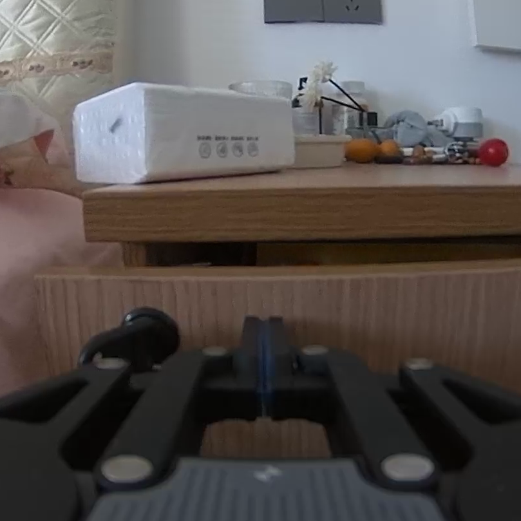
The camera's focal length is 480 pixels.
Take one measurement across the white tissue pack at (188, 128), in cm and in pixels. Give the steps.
Physical span ≈ 15.5 cm
Edge pixels: (73, 138), (291, 120)
Apparent span = sqrt((291 - 73)^2 + (138 - 120)^2) = 219 px
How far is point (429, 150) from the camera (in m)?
0.509
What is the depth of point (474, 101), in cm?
65.1
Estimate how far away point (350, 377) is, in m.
0.095
